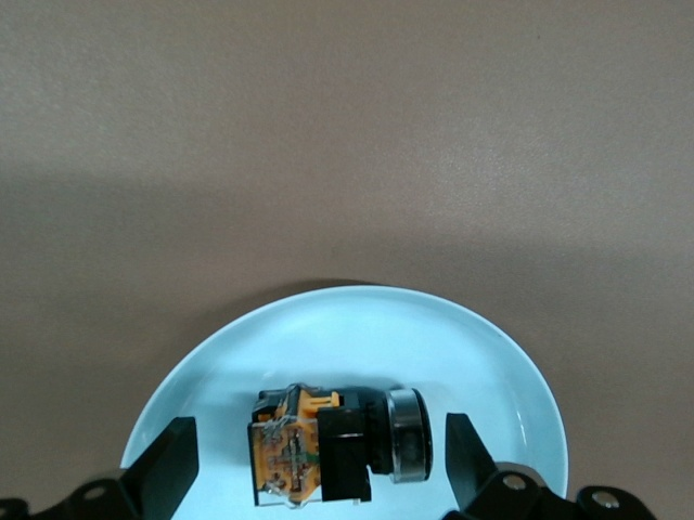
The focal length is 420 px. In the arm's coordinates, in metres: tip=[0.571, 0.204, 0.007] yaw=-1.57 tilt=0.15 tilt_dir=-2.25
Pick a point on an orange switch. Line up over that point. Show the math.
Orange switch: pixel (326, 445)
Where the gripper would land: (324, 423)
Offset right in the picture ≈ 0.000 m
Offset up in the picture ≈ -0.002 m
Picture right, in the arm's axes = (cos(yaw), sin(yaw)) = (cos(-1.57), sin(-1.57)) = (0.001, -1.000)
Picture up, in the arm's axes = (-sin(yaw), cos(yaw)) = (1.000, 0.001)
Move = offset right × picture right + offset up × picture up = 0.000 × (0.001, -1.000) + (-0.002) × (1.000, 0.001) = (-0.002, 0.000) m
Goal = tip + move = (0.571, 0.204) + (-0.002, 0.000) = (0.569, 0.204) m
Distance to move = √((-0.002)² + 0.000²) = 0.002 m
Lined up before the move (within 0.02 m)? 0.002 < 0.02, so yes
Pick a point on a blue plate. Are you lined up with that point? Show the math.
Blue plate: pixel (358, 332)
Where the gripper would land: (324, 423)
Offset right in the picture ≈ 0.015 m
Offset up in the picture ≈ 0.032 m
Picture right, in the arm's axes = (cos(yaw), sin(yaw)) = (cos(-1.57), sin(-1.57)) = (0.001, -1.000)
Picture up, in the arm's axes = (-sin(yaw), cos(yaw)) = (1.000, 0.001)
Move = offset right × picture right + offset up × picture up = 0.015 × (0.001, -1.000) + 0.032 × (1.000, 0.001) = (0.032, -0.015) m
Goal = tip + move = (0.571, 0.204) + (0.032, -0.015) = (0.603, 0.189) m
Distance to move = √(0.032² + (-0.015)²) = 0.035 m
Lined up (within 0.02 m)? 0.035 ≥ 0.02, so no
